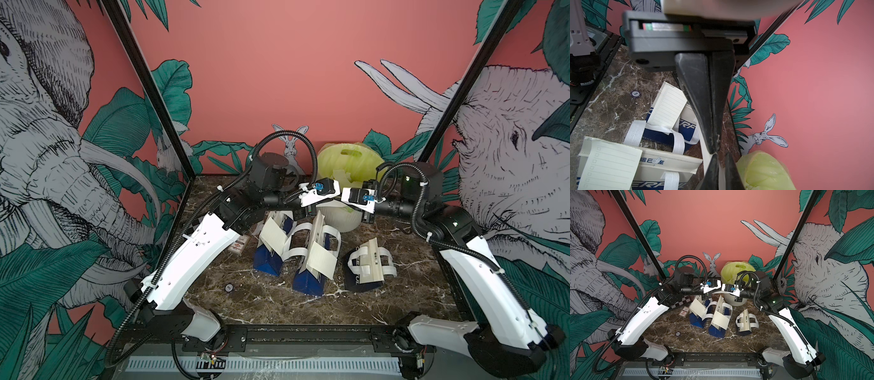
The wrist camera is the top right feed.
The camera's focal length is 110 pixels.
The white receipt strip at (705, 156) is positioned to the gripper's left.
